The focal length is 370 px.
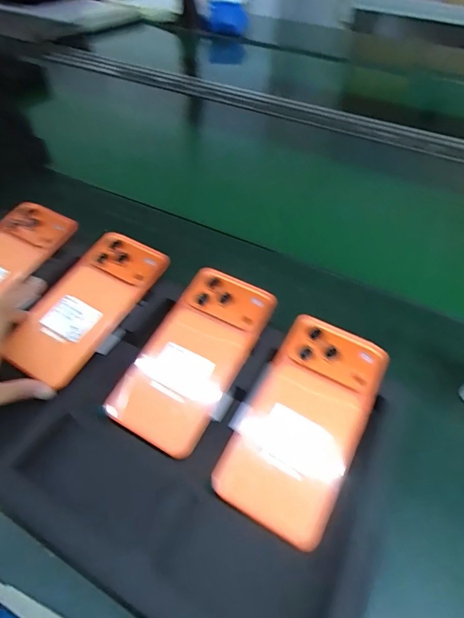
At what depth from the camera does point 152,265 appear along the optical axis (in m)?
0.366

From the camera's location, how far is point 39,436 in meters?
0.276

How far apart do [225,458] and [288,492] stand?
5.0cm

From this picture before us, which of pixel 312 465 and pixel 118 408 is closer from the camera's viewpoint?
pixel 312 465

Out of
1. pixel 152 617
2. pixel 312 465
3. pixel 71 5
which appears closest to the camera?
pixel 152 617

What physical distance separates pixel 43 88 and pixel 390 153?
0.790 meters

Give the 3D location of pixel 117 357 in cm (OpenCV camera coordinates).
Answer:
(-10.6, 4.4, 34.0)

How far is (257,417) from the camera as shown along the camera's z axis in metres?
0.294

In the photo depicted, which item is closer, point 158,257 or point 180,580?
point 180,580

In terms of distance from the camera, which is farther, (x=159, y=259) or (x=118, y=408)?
(x=159, y=259)

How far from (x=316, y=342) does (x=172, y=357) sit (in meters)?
0.123

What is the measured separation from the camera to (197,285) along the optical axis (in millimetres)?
349

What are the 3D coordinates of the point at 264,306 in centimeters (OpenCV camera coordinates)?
(2.9, -0.3, 33.3)

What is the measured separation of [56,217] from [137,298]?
155 mm

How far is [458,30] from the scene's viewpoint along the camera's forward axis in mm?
1777

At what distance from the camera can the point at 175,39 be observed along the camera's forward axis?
1360mm

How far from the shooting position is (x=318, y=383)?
0.296 meters

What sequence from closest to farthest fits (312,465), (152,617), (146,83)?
(152,617) → (312,465) → (146,83)

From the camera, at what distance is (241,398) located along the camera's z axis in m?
0.309

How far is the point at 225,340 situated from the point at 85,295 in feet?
0.475

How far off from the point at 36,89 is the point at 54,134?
10.4cm

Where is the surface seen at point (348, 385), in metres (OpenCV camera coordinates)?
(0.092, 0.060, 0.292)

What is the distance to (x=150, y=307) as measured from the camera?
351 mm
